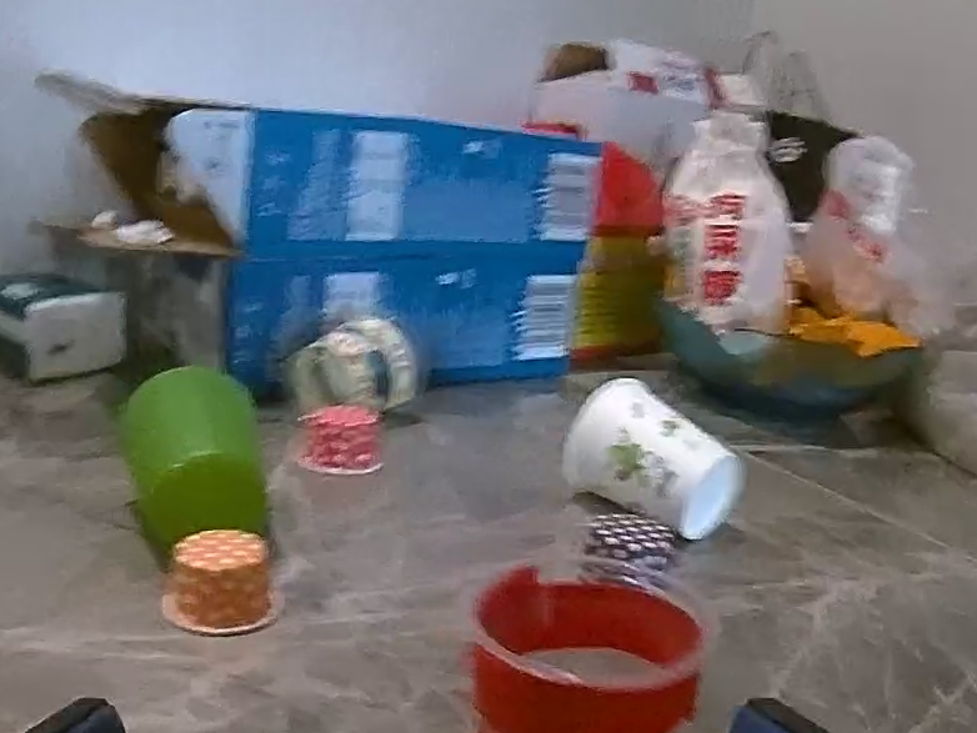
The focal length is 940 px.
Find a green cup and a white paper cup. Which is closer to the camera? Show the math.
Green cup: pixel (191, 422), depth ~ 41.9 cm
White paper cup: pixel (644, 456), depth ~ 47.9 cm
Depths: 41.9 < 47.9
Answer: green cup
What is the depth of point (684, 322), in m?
0.707
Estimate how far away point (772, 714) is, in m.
0.129
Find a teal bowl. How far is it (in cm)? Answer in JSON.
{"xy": [753, 371], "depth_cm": 68.4}
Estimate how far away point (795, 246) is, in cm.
77.5
